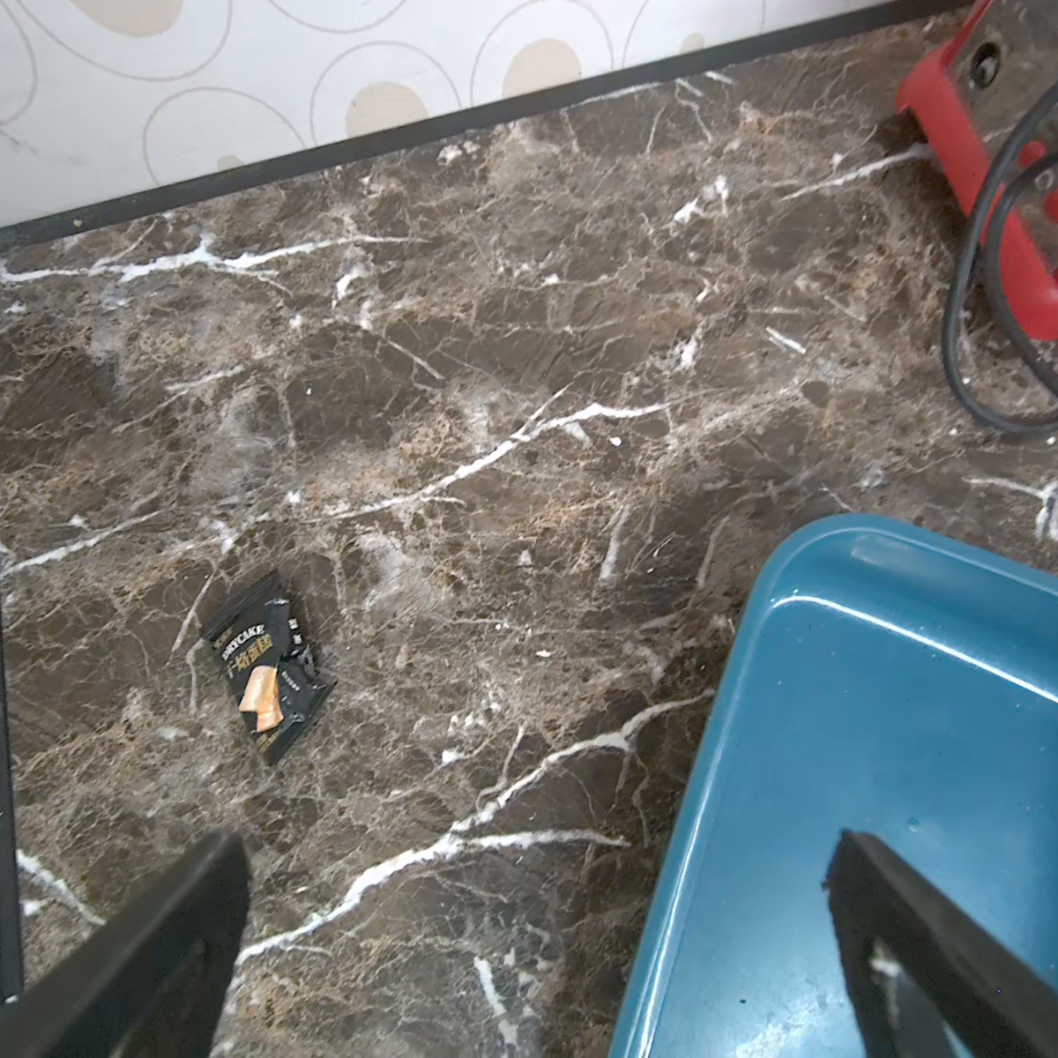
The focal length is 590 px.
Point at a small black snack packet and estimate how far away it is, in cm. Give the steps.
Position in the image: (257, 637)
Opposite edges: (236, 599), (302, 734)
Size in the image = sqrt((302 - 236)**2 + (734 - 599)**2) = 150 px
Physical size ~ 7.7 cm
Depth = focal length * physical size / size in the image = 590 * 7.7 / 150 = 30.3 cm
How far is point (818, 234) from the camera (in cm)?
36.9
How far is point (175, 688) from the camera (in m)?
0.32
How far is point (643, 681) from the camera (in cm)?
31.4
